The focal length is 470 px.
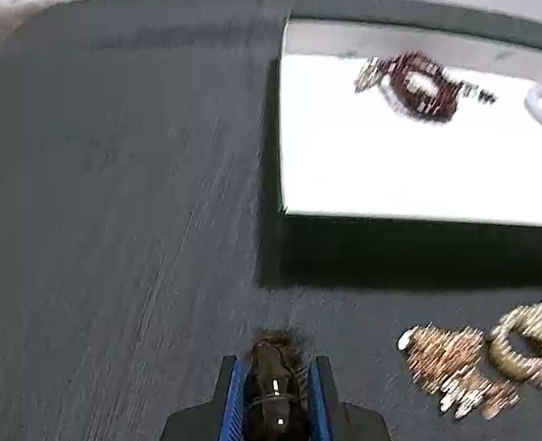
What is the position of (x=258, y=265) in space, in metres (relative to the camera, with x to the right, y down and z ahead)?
(-0.006, 0.020, 0.210)

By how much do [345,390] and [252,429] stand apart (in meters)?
0.073

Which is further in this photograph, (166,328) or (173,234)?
(173,234)

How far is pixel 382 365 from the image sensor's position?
17.5 centimetres

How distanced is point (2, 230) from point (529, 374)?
262 mm

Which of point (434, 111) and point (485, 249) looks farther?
point (434, 111)

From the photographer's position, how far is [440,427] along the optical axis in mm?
156

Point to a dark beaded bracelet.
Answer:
(271,413)

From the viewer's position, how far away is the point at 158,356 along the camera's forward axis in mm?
177

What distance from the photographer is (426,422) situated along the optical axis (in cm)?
15.8

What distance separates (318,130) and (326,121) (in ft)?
0.040

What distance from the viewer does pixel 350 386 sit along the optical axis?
170 mm

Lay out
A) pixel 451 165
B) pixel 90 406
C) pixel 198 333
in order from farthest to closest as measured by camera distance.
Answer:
1. pixel 451 165
2. pixel 198 333
3. pixel 90 406

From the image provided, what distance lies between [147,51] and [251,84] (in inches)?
4.20

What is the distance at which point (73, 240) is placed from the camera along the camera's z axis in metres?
0.219

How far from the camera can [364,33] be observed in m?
0.336

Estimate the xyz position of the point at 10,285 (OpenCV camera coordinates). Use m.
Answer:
(-0.124, 0.029, 0.199)

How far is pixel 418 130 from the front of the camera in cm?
28.4
